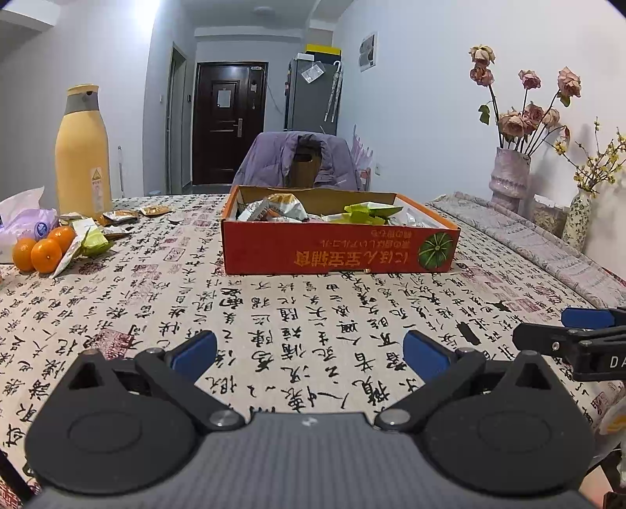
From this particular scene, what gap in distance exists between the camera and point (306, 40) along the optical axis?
311.8 centimetres

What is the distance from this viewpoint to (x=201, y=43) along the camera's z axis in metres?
3.506

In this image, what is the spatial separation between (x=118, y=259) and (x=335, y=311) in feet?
1.044

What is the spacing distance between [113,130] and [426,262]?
9.632ft

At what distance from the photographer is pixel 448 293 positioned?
353 mm

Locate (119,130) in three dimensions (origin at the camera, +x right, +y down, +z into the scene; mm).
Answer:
(-1803, -1227, 2133)

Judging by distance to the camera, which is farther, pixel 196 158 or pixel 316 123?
pixel 196 158

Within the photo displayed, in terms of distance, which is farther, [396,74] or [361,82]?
[361,82]

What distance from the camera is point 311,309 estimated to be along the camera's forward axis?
0.991 feet

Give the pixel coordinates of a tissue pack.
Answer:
[24,223]

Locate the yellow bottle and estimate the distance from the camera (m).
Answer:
(81, 150), 0.436 m

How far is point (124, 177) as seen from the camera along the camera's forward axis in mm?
2332

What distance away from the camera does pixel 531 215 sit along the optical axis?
752 mm

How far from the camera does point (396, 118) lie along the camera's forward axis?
1706 millimetres

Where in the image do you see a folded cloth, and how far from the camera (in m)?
(527, 239), 0.614 m

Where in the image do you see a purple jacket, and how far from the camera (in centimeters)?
[272,160], 126.6 centimeters

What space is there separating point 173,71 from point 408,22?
3.055 metres

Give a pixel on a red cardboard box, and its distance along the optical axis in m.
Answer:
[337, 252], 0.364 m

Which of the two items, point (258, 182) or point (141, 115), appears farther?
point (141, 115)

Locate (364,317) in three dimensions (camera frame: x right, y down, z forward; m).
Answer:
(0.055, 0.059, 0.295)

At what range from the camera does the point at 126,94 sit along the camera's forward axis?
2001 millimetres

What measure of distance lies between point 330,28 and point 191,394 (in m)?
4.192
